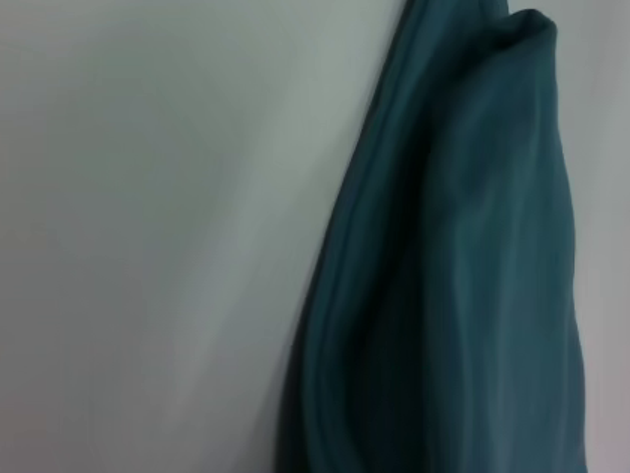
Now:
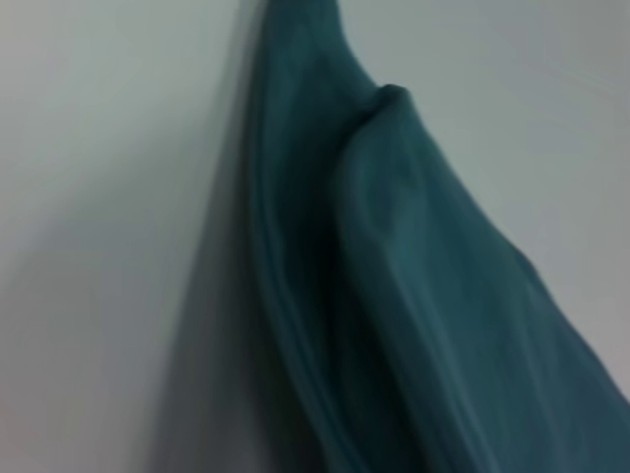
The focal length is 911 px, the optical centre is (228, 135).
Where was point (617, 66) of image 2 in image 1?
out of view
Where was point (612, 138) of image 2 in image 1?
[605, 29]
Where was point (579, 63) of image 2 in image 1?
out of view
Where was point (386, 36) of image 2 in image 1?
out of view
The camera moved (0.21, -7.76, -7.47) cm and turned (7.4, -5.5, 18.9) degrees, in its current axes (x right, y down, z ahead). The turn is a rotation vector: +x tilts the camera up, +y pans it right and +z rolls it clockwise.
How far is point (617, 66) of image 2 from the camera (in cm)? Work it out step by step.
Match in image 1: out of view, so can't triangulate
Estimated depth ≈ 72.0 cm
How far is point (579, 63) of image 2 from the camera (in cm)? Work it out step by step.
Match in image 1: out of view, so can't triangulate
Estimated depth ≈ 62.5 cm
